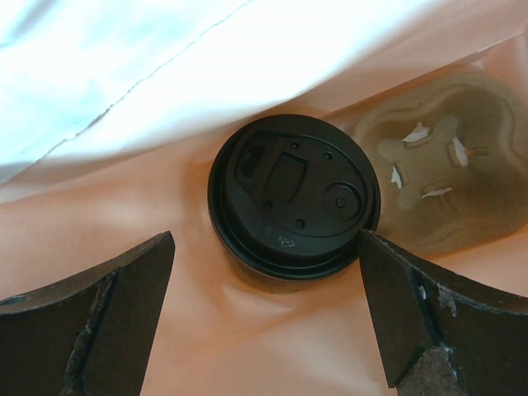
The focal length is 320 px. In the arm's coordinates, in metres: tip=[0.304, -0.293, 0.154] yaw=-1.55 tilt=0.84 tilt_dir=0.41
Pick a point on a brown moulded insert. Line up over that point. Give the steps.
Brown moulded insert: at (445, 165)
Going straight down, the gripper lands at: (265, 239)
Gap right in the image ~ 0.080 m
Gap up in the image ~ 0.032 m
Image right, in the arm's axes = (cos(yaw), sin(yaw)) = (cos(-1.55), sin(-1.55)) = (0.021, -1.000)
Image up, in the arm's axes = (-sin(yaw), cos(yaw)) = (1.000, 0.021)
Move = gap right * image right + gap up * image up = 0.080 * (0.021, -1.000) + 0.032 * (1.000, 0.021) = (0.034, -0.079) m
Target = tip + move = (0.304, -0.293) + (0.034, -0.079) = (0.338, -0.372) m
Distance to move = sqrt(0.034**2 + (-0.079)**2) = 0.086 m
Already lined up (within 0.02 m)? 0.086 >= 0.02, so no
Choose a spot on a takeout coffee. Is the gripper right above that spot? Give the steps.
Takeout coffee: at (293, 202)
Going straight down, the gripper lands at: (265, 239)
Gap right in the image ~ 0.009 m
Gap up in the image ~ 0.016 m
Image right, in the arm's axes = (cos(yaw), sin(yaw)) = (cos(-1.55), sin(-1.55)) = (0.021, -1.000)
Image up, in the arm's axes = (-sin(yaw), cos(yaw)) = (1.000, 0.021)
Move = gap right * image right + gap up * image up = 0.009 * (0.021, -1.000) + 0.016 * (1.000, 0.021) = (0.016, -0.009) m
Target = tip + move = (0.304, -0.293) + (0.016, -0.009) = (0.320, -0.302) m
Distance to move = sqrt(0.016**2 + (-0.009)**2) = 0.018 m
Lined up (within 0.02 m)? 0.018 < 0.02, so yes
